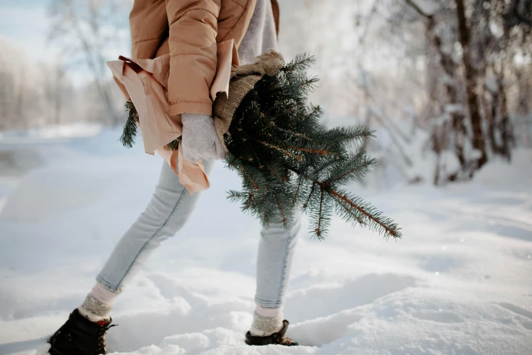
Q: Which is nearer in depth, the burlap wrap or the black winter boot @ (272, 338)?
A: The burlap wrap
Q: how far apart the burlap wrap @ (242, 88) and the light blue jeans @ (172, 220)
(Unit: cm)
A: 50.2cm
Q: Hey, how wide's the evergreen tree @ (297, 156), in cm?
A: 42.4cm
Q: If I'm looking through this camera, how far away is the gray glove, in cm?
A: 102.1cm
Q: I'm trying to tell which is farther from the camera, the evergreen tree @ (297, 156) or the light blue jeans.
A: The light blue jeans
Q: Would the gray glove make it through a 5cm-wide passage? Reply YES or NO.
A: NO
